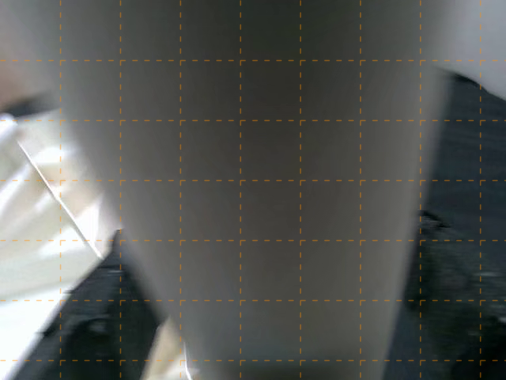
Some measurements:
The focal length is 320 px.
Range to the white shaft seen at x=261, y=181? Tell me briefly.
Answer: Roughly 5 centimetres from the viewpoint.
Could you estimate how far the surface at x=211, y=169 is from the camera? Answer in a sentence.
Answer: I'd say 5 centimetres.
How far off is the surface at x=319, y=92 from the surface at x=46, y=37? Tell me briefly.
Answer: About 4 centimetres, straight-line.
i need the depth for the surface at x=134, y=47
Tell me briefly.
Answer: Close to 4 centimetres.
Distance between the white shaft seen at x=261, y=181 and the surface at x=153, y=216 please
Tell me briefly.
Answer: About 2 centimetres apart.
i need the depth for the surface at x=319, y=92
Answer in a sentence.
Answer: I'd estimate 4 centimetres.
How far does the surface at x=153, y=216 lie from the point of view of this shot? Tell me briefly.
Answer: Around 5 centimetres.
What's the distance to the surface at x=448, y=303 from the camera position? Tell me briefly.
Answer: Depth: 6 centimetres.
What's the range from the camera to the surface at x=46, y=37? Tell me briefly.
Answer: 5 centimetres, roughly.
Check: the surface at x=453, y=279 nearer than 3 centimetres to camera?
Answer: Nope
